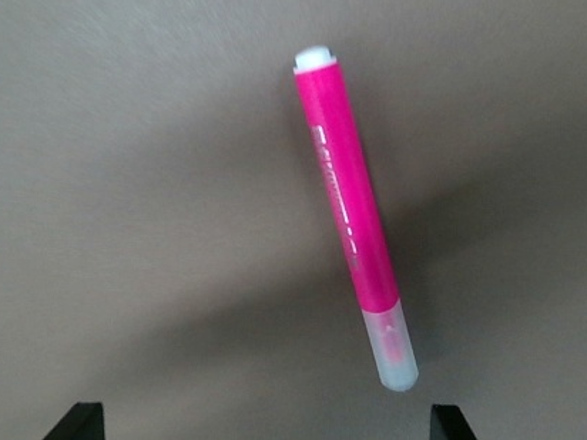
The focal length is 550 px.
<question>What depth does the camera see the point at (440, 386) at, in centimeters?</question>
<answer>22.8</answer>
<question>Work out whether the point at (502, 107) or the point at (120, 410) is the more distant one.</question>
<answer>point at (120, 410)</answer>
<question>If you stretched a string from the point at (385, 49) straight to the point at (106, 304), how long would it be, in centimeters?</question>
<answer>13.9</answer>
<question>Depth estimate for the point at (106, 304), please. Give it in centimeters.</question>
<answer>21.2</answer>
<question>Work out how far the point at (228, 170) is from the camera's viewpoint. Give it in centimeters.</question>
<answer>19.9</answer>
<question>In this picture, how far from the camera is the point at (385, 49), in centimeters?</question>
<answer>18.8</answer>
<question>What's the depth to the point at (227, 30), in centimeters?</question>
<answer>18.4</answer>
